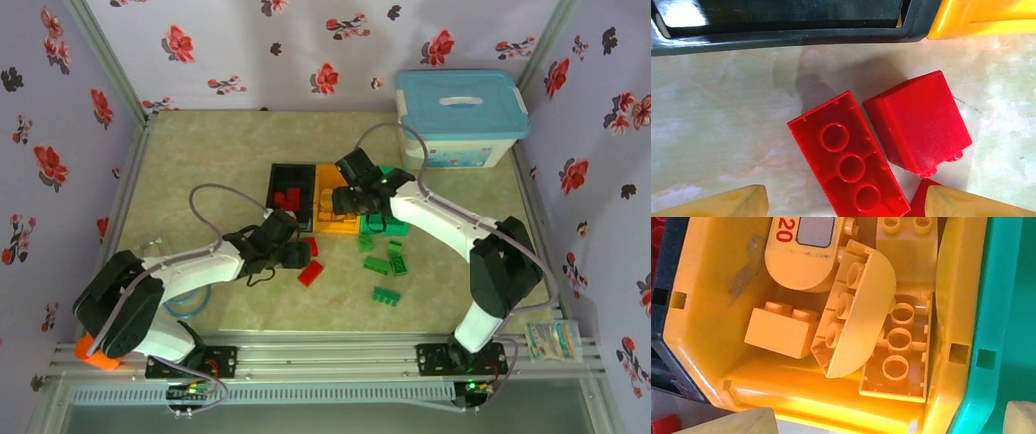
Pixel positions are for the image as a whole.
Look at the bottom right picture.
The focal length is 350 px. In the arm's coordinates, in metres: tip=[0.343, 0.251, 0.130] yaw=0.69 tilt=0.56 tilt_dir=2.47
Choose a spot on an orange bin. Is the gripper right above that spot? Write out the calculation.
Orange bin: at (819, 392)
Spot straight below the gripper: (910, 378)
Gap right in the picture ≈ -0.044 m
Gap up in the picture ≈ -0.006 m
Picture right, in the arm's axes = (cos(yaw), sin(yaw)) = (cos(0.69), sin(0.69)) = (0.771, 0.637)
Picture up, in the arm's axes = (-sin(yaw), cos(yaw)) = (-0.637, 0.771)
Move = gap right · picture right + gap up · picture up = -0.044 · (0.771, 0.637) + (-0.006) · (-0.637, 0.771) = (-0.030, -0.033) m
Target = tip + move = (0.343, 0.251) + (-0.030, -0.033) = (0.313, 0.218) m
Length of the move = √((-0.030)² + (-0.033)²) = 0.045 m
Lined up (within 0.02 m)? 0.045 ≥ 0.02, so no
